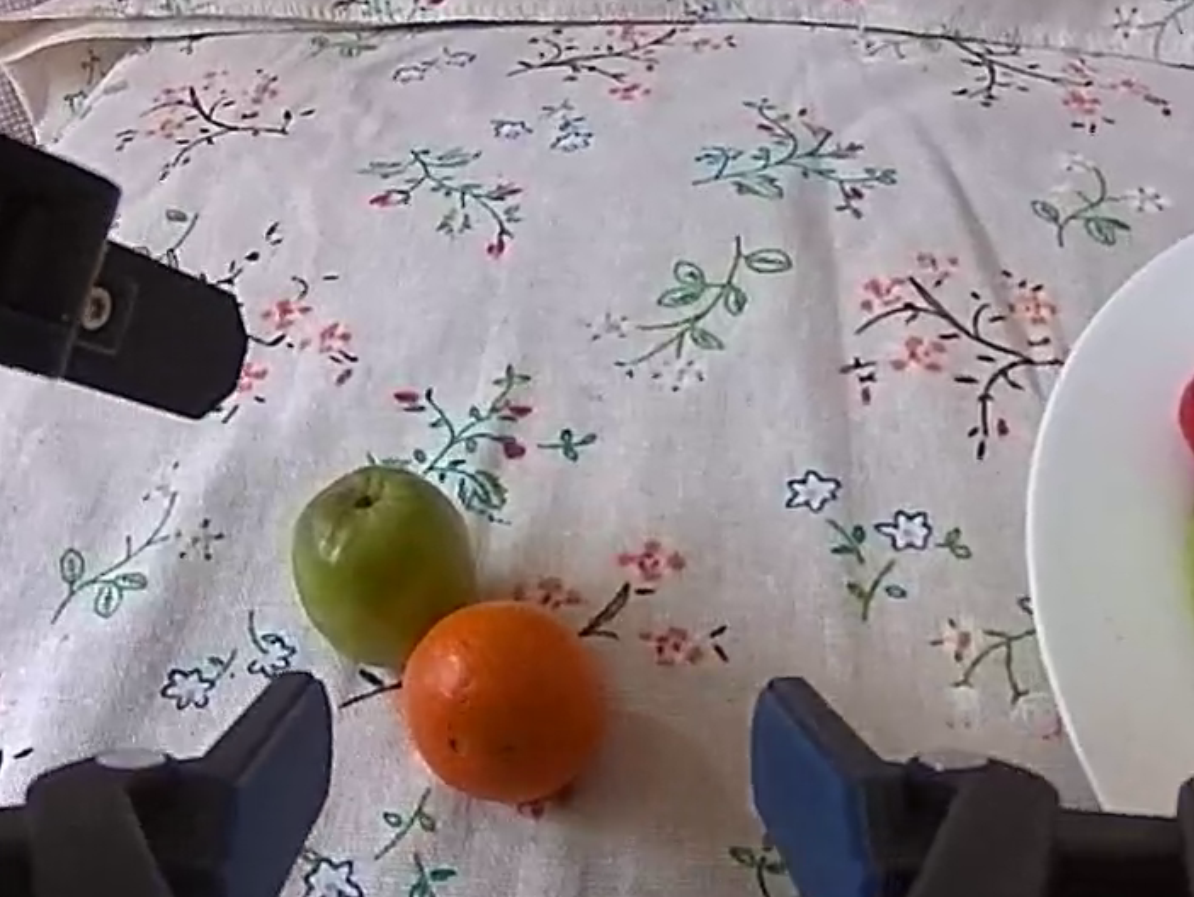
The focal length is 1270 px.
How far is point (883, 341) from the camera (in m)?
0.245
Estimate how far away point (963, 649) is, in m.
0.192
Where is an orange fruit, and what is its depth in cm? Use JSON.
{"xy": [506, 700], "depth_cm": 17.3}
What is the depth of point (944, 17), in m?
0.332
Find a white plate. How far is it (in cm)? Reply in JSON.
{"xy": [1118, 453], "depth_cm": 20.0}
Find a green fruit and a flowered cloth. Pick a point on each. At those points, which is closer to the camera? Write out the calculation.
Green fruit: at (381, 564), depth ≈ 18.8 cm
Flowered cloth: at (727, 215), depth ≈ 27.7 cm
Comparison: 18.8 < 27.7
Answer: green fruit
